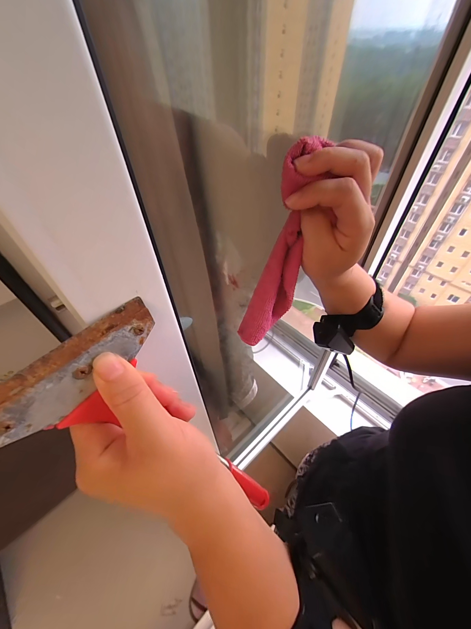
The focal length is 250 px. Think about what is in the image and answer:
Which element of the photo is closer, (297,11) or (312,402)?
(297,11)

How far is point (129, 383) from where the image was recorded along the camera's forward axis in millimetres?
137

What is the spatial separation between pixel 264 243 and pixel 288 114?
288mm

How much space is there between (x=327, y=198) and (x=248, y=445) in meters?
0.782

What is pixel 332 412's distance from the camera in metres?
0.927

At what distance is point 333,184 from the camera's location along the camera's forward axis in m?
0.179

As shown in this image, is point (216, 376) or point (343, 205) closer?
point (343, 205)

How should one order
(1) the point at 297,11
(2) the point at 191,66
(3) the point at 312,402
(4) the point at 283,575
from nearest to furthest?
(4) the point at 283,575, (1) the point at 297,11, (2) the point at 191,66, (3) the point at 312,402

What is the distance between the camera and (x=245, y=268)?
0.830 metres

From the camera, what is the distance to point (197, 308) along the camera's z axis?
1.185 metres

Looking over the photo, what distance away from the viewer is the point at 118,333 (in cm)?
14.4

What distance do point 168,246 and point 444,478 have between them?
94.1 centimetres

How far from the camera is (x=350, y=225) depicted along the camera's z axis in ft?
0.644

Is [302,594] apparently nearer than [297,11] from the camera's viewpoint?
Yes

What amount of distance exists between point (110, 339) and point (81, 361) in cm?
1.7

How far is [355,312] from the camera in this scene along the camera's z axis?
0.304m

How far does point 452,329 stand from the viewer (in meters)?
0.282

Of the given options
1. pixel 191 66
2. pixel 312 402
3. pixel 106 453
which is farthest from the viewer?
pixel 312 402

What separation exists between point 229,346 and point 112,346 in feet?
3.842

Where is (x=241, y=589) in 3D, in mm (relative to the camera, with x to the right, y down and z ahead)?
(3, 152, 137)

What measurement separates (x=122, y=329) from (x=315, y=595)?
8.31 inches

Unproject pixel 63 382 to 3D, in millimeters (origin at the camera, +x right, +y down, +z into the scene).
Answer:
(-89, 35, 129)

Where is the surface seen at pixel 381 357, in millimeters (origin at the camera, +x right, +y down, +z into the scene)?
(218, 65, 373)
